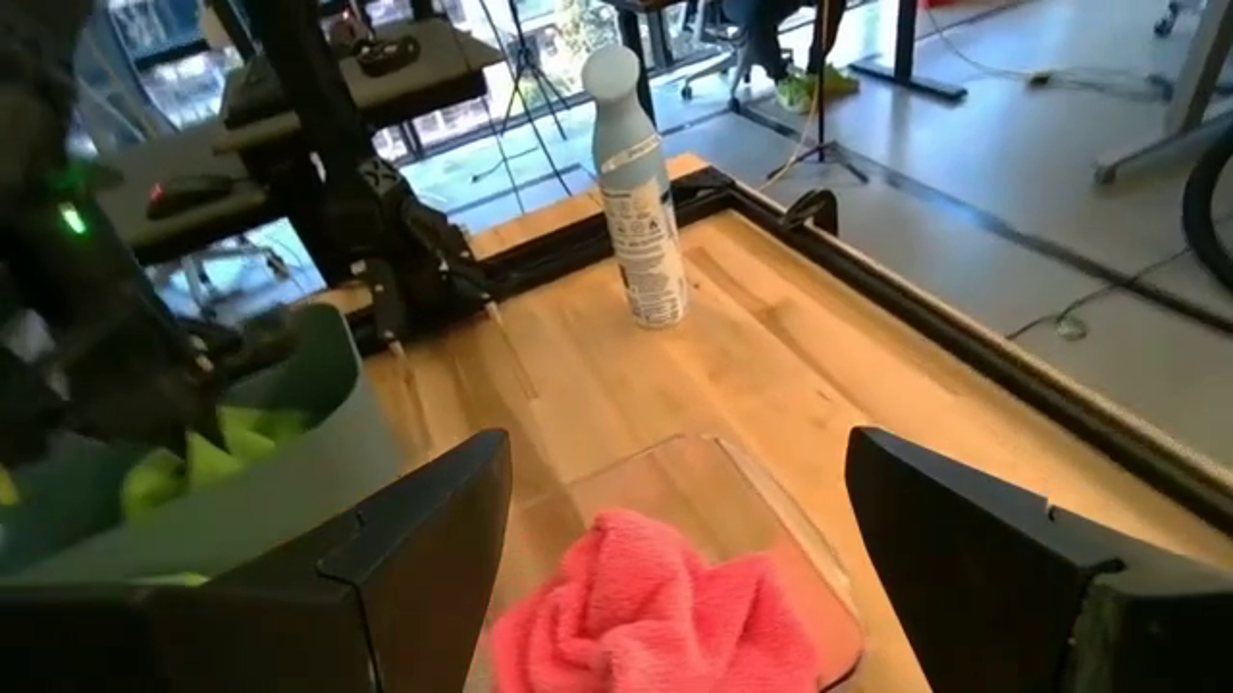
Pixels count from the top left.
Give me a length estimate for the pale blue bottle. Around 24.7 centimetres
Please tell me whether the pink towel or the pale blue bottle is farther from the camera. The pale blue bottle
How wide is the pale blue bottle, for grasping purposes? Around 5.8 centimetres
